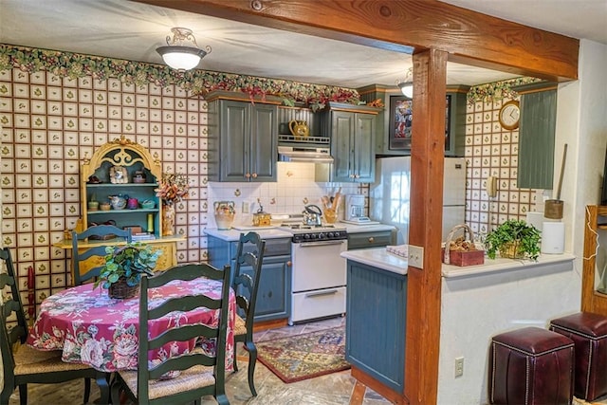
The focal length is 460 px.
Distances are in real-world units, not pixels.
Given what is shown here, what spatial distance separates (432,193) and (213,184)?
2.70m

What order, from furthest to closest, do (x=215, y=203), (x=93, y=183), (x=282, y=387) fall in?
(x=215, y=203), (x=93, y=183), (x=282, y=387)

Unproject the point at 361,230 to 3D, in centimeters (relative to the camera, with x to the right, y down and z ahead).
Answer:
(62, 29, 495)

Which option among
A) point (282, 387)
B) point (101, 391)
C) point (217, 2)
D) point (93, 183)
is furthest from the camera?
point (93, 183)

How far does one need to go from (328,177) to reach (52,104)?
2.79m

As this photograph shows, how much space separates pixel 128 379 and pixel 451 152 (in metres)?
4.24

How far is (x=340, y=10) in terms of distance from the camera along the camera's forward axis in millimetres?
2342

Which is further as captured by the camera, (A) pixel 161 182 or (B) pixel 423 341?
(A) pixel 161 182

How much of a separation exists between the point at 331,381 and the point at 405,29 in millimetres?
2457

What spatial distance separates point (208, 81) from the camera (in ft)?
15.3

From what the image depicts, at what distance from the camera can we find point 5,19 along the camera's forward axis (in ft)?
10.2

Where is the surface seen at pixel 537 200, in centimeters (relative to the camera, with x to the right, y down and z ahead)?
(210, -2, 415)

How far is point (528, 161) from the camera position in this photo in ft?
12.6

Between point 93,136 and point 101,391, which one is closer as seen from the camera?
point 101,391

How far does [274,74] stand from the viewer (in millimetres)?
4797

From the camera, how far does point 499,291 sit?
3.07 m

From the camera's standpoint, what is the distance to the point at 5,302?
9.23ft

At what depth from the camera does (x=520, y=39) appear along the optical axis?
304 centimetres

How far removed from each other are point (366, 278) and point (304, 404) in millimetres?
938

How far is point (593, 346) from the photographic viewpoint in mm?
3049

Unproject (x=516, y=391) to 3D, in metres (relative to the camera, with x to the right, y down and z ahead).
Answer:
(1.30, 1.15, 2.83)

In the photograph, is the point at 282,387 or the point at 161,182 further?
the point at 161,182

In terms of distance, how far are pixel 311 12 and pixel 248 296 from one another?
9.30 ft
